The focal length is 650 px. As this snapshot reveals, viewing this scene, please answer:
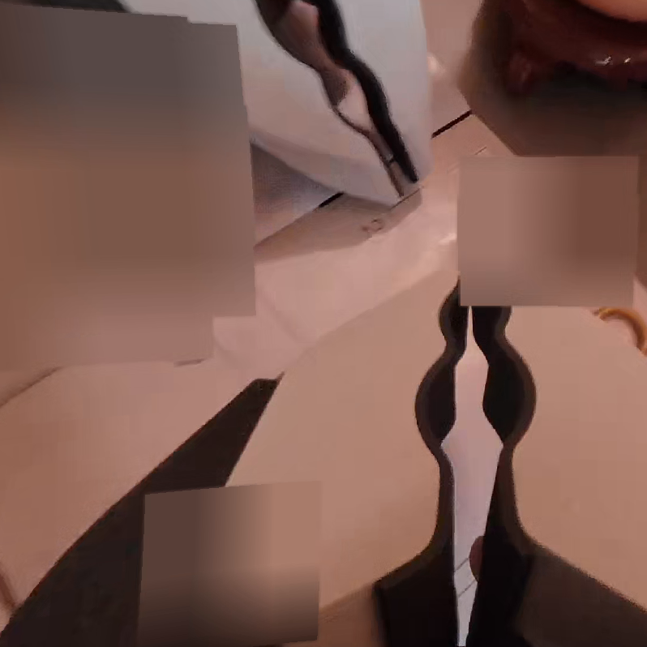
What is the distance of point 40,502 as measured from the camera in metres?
0.17

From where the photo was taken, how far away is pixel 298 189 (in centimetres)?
19.7

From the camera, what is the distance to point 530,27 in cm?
19.3

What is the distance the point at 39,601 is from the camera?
74 millimetres

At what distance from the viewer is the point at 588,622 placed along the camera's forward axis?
0.06 m

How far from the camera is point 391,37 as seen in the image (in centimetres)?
16.7

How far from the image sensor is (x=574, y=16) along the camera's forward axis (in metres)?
0.19

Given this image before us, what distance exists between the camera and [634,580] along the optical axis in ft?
0.20

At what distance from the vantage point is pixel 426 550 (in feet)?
0.23
